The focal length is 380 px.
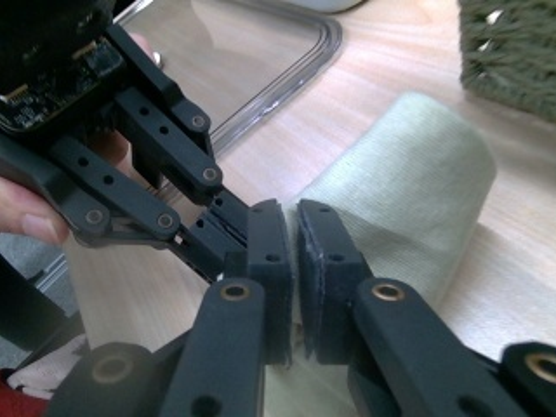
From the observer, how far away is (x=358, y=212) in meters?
0.09

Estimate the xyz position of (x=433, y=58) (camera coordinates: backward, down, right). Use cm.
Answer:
(-18.6, -7.3, 7.5)

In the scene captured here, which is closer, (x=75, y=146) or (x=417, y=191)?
(x=417, y=191)

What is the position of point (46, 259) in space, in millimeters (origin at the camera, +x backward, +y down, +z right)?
(-1322, 188, -848)

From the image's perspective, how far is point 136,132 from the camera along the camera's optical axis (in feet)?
0.48

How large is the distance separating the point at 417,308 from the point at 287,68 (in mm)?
190

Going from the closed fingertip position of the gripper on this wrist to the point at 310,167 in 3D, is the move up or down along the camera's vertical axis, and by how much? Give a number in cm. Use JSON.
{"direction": "up", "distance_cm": 2.5}

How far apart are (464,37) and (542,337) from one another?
0.11 metres

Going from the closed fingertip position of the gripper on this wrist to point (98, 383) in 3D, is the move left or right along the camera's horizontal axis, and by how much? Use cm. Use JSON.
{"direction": "left", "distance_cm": 2.6}

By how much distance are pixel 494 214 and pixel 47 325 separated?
46.5cm

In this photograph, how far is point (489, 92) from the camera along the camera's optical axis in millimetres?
156

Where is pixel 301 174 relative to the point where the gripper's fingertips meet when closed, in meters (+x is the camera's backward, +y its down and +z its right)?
(-0.066, -0.022, 0.009)

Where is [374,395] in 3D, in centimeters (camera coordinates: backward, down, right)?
(-6.4, 3.1, 1.6)

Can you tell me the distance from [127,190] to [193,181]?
0.03m

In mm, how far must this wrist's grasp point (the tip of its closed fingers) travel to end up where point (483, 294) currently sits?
66

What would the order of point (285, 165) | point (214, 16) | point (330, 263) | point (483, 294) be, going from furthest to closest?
1. point (214, 16)
2. point (285, 165)
3. point (483, 294)
4. point (330, 263)

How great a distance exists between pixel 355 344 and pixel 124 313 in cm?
13.4

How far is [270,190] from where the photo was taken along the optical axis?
0.594 ft

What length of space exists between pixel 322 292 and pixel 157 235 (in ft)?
0.24

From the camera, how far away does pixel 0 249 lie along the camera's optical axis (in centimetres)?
149.0

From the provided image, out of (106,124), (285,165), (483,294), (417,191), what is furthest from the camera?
(285,165)

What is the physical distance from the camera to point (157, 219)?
0.13 m

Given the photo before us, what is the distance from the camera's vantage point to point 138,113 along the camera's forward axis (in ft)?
0.46

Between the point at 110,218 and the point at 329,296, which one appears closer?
the point at 329,296

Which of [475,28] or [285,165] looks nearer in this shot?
[475,28]

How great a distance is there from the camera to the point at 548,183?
132 millimetres

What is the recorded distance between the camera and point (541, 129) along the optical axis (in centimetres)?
14.4
